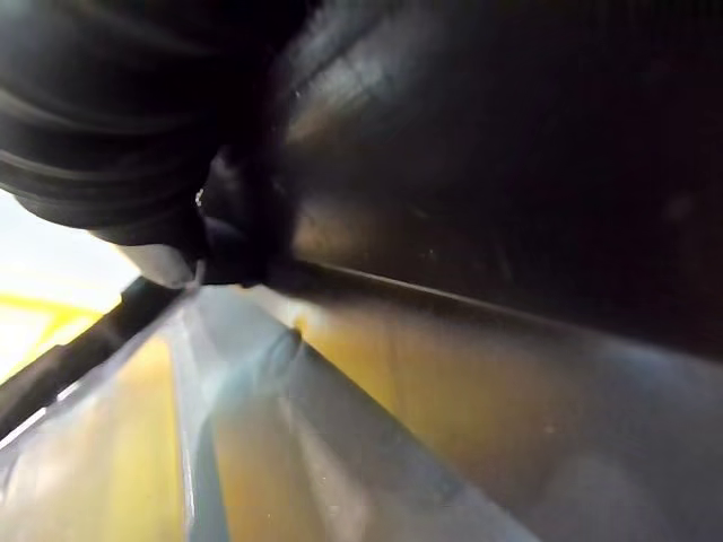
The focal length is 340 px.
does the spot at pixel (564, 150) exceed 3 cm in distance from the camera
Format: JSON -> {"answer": true}
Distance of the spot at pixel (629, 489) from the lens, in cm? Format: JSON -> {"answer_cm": 3.6}
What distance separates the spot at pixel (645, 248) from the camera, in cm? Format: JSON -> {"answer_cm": 3.9}
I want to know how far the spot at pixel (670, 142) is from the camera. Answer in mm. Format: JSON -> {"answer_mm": 34}
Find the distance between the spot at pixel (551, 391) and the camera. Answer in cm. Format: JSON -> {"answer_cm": 4.4}
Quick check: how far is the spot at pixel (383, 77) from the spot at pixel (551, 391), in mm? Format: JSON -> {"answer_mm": 48}
